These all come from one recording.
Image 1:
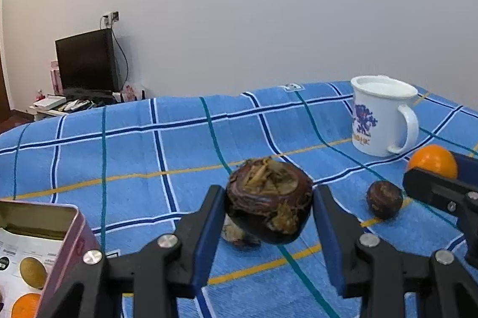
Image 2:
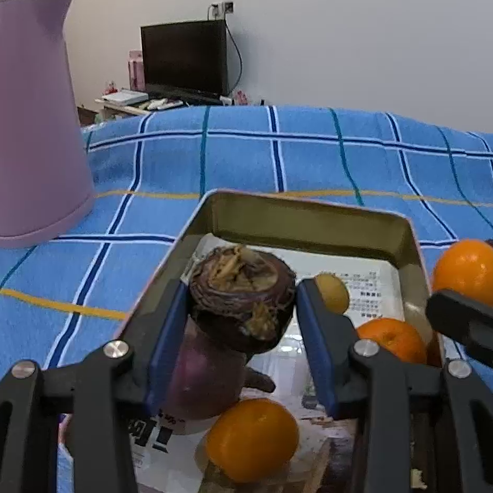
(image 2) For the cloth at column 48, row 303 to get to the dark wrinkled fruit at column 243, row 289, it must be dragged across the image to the right.
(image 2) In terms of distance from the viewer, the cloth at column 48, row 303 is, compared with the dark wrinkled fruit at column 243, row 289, farther.
